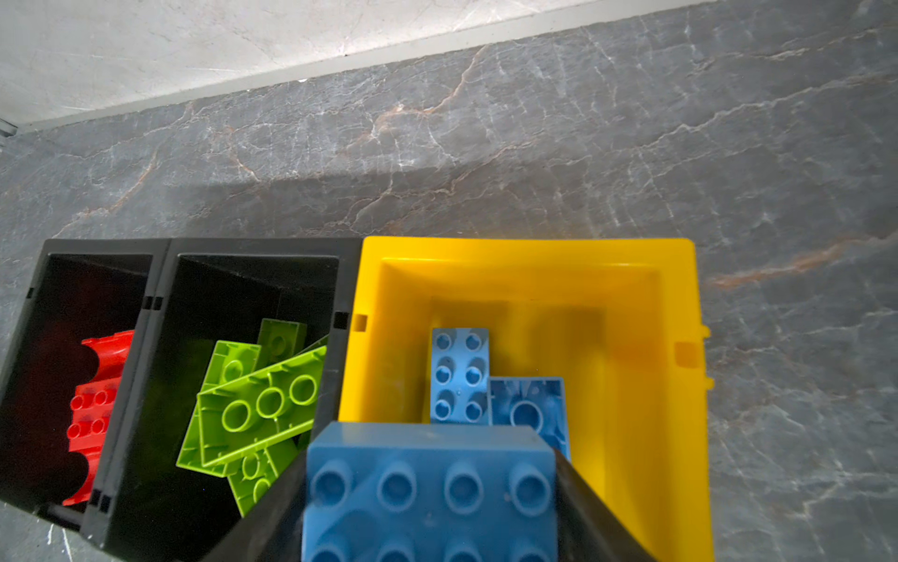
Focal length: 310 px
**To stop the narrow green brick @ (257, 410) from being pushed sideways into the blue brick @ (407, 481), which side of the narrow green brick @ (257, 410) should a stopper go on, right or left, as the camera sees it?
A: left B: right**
B

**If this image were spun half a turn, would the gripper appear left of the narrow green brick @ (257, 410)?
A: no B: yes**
B

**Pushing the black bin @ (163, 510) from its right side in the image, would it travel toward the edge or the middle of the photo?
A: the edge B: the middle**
A

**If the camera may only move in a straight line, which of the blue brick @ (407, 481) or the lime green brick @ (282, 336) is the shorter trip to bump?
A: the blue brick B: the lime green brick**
A

